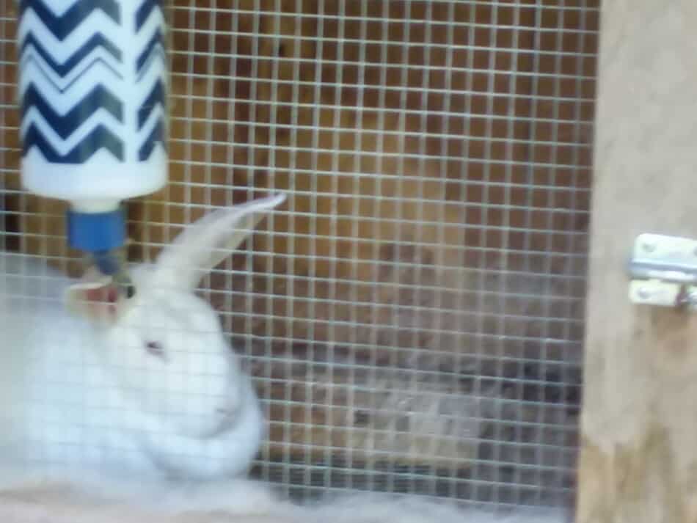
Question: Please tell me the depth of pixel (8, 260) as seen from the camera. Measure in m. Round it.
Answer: About 1.04 meters

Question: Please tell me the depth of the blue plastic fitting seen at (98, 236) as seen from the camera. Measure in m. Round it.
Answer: About 0.89 meters

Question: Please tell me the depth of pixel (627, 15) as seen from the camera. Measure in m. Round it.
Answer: About 0.81 meters

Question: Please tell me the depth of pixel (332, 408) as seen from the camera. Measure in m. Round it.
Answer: About 1.02 meters

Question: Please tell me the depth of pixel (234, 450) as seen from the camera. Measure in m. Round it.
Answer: About 1.00 meters

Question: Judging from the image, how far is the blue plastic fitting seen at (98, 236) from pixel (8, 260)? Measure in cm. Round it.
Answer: About 17 centimeters

